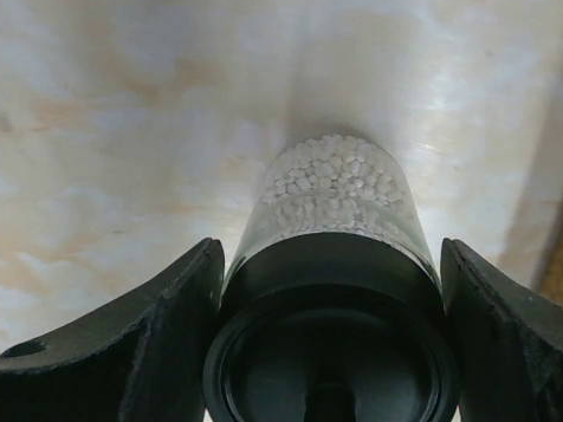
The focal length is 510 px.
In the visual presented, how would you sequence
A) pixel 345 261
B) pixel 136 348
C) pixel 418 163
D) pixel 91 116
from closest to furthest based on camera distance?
pixel 136 348
pixel 345 261
pixel 91 116
pixel 418 163

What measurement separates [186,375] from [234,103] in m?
0.124

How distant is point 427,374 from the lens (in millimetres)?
114

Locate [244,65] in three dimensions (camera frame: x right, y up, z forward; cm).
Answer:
(-1.4, 5.7, 19.9)

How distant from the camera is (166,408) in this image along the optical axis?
95 mm

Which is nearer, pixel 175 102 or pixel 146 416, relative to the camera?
pixel 146 416

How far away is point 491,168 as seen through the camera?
0.227 meters

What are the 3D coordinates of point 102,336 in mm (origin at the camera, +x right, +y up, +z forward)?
(-27, -19, 83)

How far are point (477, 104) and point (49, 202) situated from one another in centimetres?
18.3

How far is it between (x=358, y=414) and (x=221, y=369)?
3.3 cm

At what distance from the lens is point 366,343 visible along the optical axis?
113 mm

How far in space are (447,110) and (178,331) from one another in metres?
0.160

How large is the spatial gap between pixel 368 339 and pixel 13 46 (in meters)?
0.164

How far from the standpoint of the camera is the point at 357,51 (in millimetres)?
201

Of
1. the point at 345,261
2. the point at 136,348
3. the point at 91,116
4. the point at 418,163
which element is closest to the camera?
the point at 136,348

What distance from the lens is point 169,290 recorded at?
10.5 cm

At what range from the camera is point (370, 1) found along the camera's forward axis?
0.633 feet

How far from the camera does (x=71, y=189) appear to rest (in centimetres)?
21.4

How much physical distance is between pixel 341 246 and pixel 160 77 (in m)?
0.114

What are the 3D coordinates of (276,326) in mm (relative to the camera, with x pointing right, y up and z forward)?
(-1, -25, 114)

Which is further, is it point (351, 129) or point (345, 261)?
point (351, 129)

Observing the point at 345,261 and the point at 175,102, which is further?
the point at 175,102

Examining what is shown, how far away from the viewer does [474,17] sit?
0.199 metres
